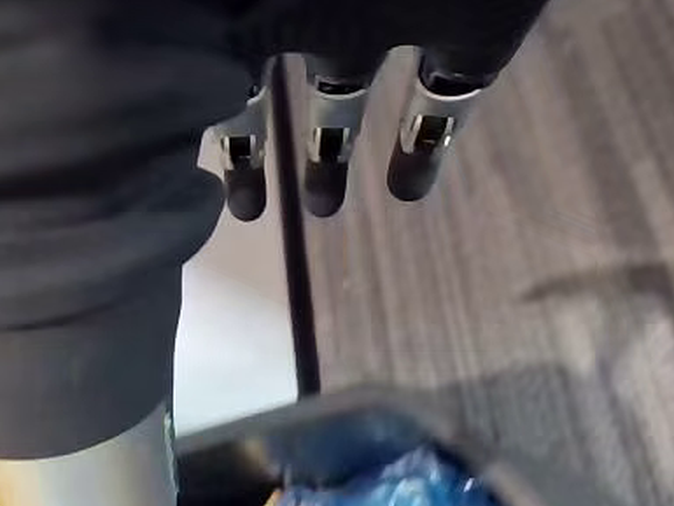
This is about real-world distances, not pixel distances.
From point [548, 118] to point [520, 132] it is 3.0 cm.
The actual distance between point [335, 260] and point [328, 163] is close to 56.8 cm.
Along the optical axis, point [520, 132] is offset behind point [611, 324] by 12.1 cm.
Judging by eye, point [34, 447] is 5.7 cm from the camera.
Comparing how far point [548, 118] and point [328, 163] are from the camera, the farther is point [548, 118].
In the comparison between point [151, 189] and point [335, 260], the closer to the camera is point [151, 189].
As the crow flies, point [151, 189] to point [34, 447] is 3.4 cm.
